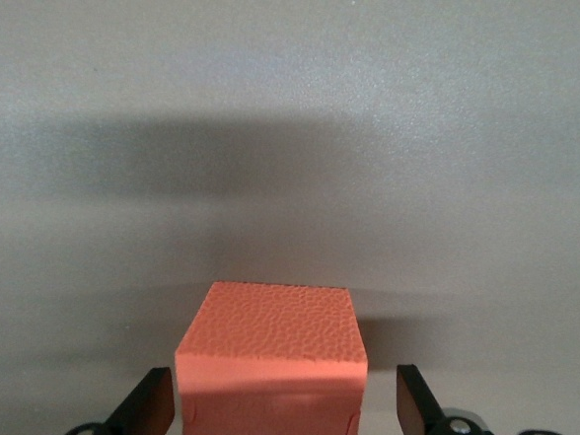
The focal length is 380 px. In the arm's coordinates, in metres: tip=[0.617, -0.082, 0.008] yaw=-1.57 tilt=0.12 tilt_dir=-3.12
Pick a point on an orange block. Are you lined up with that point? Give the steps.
Orange block: at (271, 386)
Going straight down, the gripper lands at: (286, 377)
Gap right in the image ≈ -0.002 m
Gap up in the image ≈ 0.022 m (as if seen from straight overhead; perspective puts the point's pixel below the landing spot)
Image right, in the arm's axes = (cos(yaw), sin(yaw)) = (cos(-1.57), sin(-1.57)) = (0.001, -1.000)
Image up, in the arm's axes = (-sin(yaw), cos(yaw)) = (1.000, 0.001)
Move = gap right × image right + gap up × image up = -0.002 × (0.001, -1.000) + 0.022 × (1.000, 0.001) = (0.022, 0.002) m
Goal = tip + move = (0.617, -0.082) + (0.022, 0.002) = (0.639, -0.080) m
Length of the move = √(0.022² + 0.002²) = 0.022 m
Lined up (within 0.02 m)? 0.022 ≥ 0.02, so no
